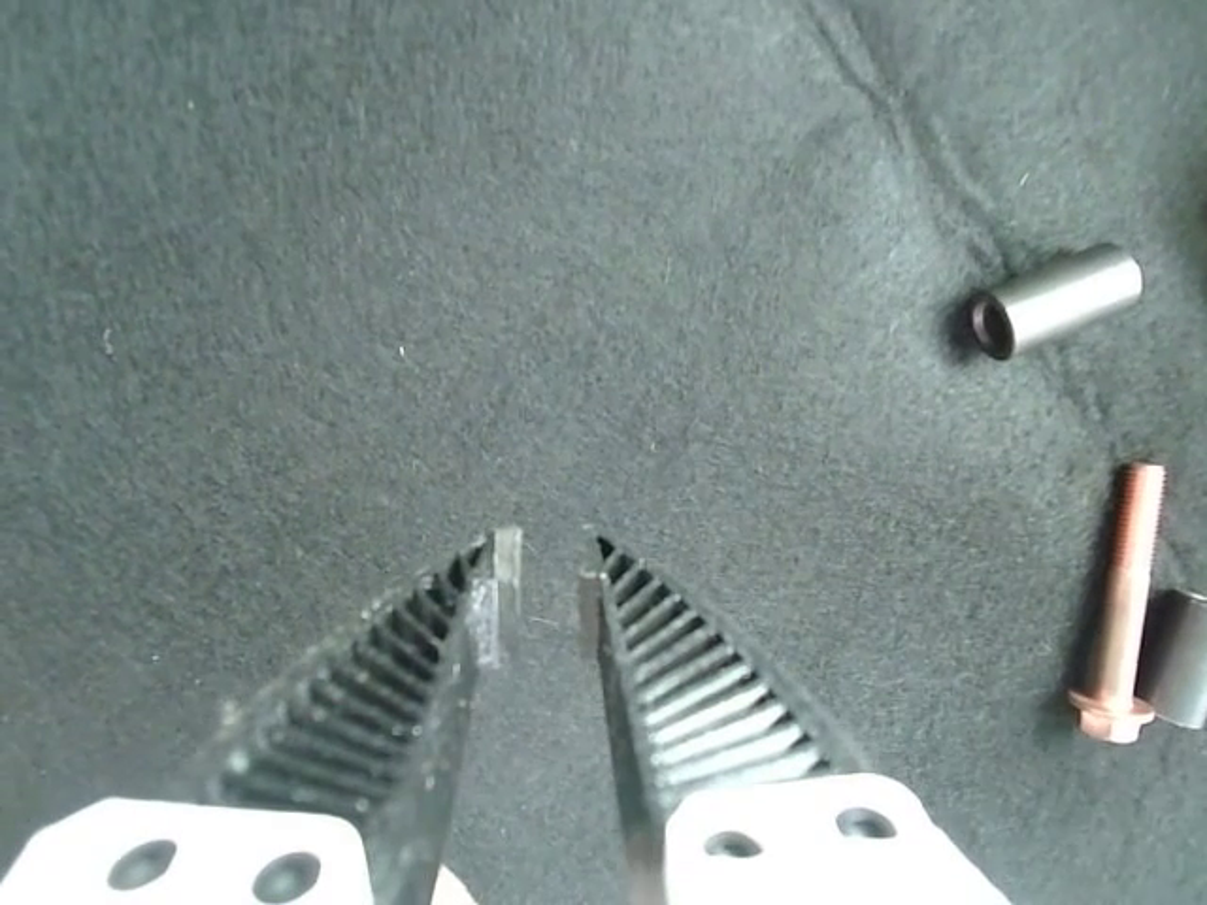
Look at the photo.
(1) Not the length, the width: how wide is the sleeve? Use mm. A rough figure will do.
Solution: 16 millimetres.
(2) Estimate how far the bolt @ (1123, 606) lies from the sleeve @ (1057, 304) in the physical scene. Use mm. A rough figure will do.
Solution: 79 millimetres.
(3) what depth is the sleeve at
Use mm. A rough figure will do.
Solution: 188 millimetres.
